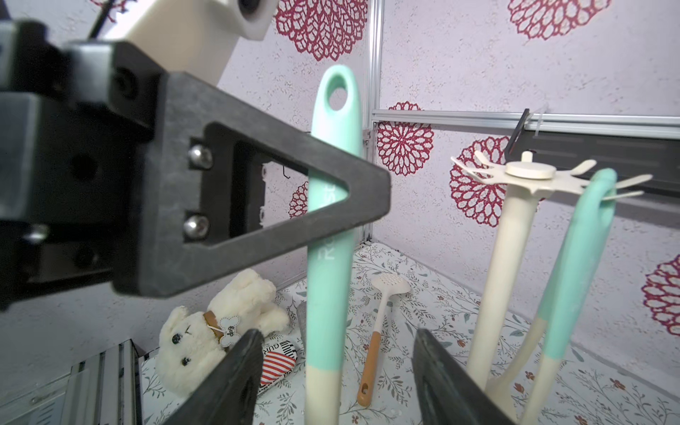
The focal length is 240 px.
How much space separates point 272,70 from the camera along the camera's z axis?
0.57 m

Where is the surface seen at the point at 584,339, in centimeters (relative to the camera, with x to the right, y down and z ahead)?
(54.3, 26.9, 52.0)

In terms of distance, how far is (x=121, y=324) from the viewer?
1.688 ft

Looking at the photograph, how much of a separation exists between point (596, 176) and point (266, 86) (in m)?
0.60

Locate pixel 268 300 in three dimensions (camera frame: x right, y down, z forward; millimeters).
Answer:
(-145, 183, 502)

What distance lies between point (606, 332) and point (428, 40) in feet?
2.42

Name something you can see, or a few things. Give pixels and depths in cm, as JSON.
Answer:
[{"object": "white teddy bear", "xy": [206, 331], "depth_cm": 44.0}]

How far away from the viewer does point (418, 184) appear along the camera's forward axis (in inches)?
29.40

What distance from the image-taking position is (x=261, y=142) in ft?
0.25

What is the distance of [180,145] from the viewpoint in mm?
64

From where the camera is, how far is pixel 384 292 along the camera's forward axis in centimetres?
59.3

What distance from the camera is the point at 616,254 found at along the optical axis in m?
0.46

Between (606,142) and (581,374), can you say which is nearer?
(606,142)

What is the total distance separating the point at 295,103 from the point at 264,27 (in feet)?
1.84

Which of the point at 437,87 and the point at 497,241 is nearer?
the point at 497,241

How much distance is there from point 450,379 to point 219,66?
0.15 meters

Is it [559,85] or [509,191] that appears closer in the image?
[509,191]

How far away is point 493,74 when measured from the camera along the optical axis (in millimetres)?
532
